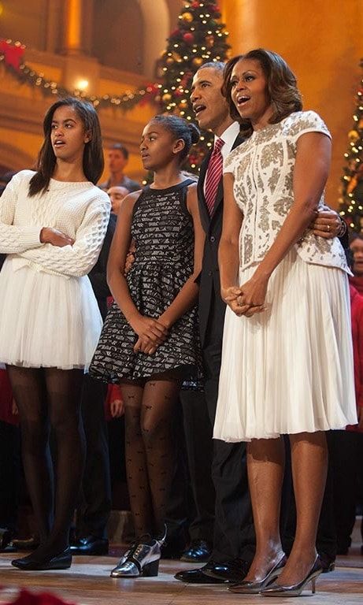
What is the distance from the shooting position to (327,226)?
608 cm

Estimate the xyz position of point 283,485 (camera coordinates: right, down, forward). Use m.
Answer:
(0.35, 0.63, 7.04)

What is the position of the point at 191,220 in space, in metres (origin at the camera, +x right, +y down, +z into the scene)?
(0.04, -0.30, 7.38)

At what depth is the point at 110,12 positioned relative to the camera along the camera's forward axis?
18.4 m

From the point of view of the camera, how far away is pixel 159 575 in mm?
6883

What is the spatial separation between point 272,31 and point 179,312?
40.0 feet

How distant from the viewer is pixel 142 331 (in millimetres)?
6914

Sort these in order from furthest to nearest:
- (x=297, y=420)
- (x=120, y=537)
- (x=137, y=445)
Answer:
(x=120, y=537) > (x=137, y=445) > (x=297, y=420)

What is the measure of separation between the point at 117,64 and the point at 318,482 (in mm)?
12876

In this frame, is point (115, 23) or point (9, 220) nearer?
point (9, 220)

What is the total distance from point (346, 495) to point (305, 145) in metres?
4.70

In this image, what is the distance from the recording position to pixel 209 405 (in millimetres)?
6965

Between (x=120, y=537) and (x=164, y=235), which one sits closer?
(x=164, y=235)

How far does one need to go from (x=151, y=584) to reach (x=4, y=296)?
152 cm

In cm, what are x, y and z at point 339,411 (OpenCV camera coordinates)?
(45, 31, 576)

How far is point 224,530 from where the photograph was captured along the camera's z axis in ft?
22.1

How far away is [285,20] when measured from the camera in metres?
18.9

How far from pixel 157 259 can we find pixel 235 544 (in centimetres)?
114

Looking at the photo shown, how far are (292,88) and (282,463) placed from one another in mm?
1201

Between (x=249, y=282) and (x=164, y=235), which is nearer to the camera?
(x=249, y=282)

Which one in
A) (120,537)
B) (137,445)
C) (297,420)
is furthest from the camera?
(120,537)

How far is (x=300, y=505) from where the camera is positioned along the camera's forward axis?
587 centimetres

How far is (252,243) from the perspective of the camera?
6285mm
